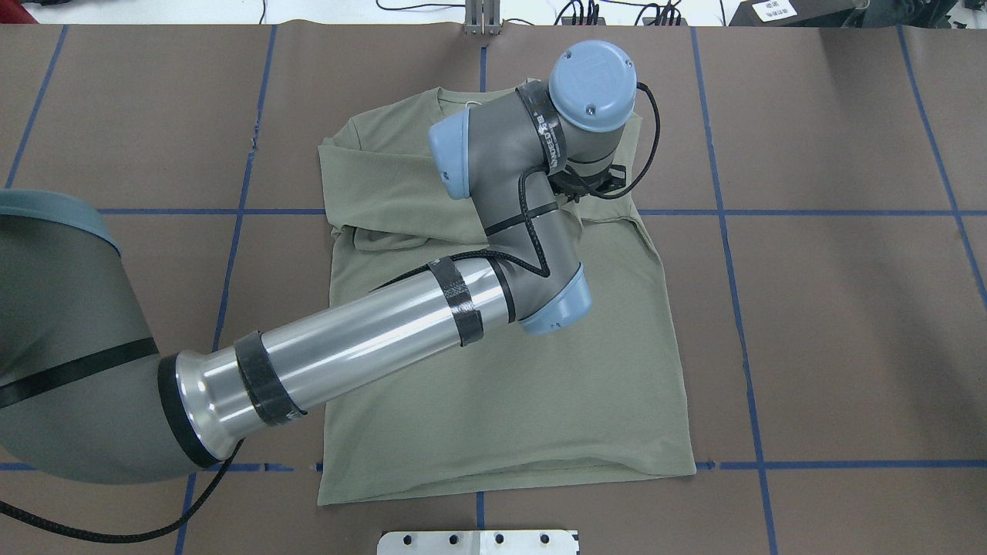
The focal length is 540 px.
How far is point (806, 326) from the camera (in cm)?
83.5
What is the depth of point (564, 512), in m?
0.738
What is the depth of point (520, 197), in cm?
48.6
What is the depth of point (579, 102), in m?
0.460
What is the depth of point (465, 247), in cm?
86.0
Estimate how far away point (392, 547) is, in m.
0.708
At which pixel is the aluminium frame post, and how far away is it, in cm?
(482, 16), 99.0 cm
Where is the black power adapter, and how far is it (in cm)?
(749, 12), 111.7 cm
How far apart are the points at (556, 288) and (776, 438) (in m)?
0.505
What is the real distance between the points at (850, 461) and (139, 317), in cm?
88.6
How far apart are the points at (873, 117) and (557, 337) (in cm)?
71.9
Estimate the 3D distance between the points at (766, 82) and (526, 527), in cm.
87.7
